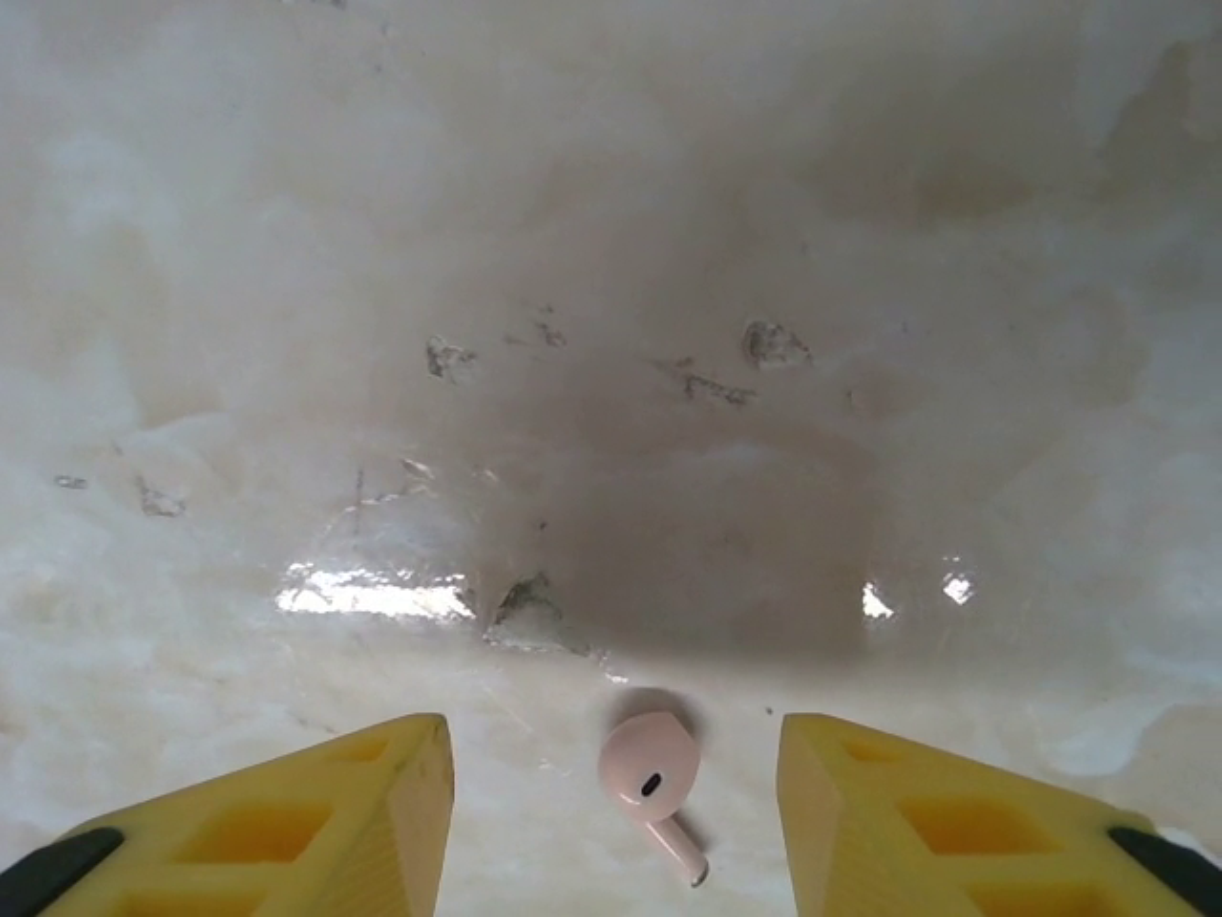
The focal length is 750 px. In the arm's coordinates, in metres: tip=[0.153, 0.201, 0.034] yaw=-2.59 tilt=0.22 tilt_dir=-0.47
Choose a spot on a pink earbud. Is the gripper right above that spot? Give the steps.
Pink earbud: at (652, 755)
Spot straight below the gripper: (635, 644)
Offset right in the image ≈ 0.003 m
Offset up in the image ≈ -0.020 m
Image right, in the arm's axes = (cos(yaw), sin(yaw)) = (cos(-2.59), sin(-2.59)) = (-0.852, -0.524)
Image up, in the arm's axes = (-sin(yaw), cos(yaw)) = (0.524, -0.852)
Move = offset right × image right + offset up × image up = 0.003 × (-0.852, -0.524) + (-0.020) × (0.524, -0.852) = (-0.013, 0.015) m
New position = tip + move = (0.153, 0.201) + (-0.013, 0.015) = (0.140, 0.216) m
Length of the move = √((-0.013)² + 0.015²) = 0.01985 m
Lined up (within 0.02 m)? 0.01985 < 0.02, so yes
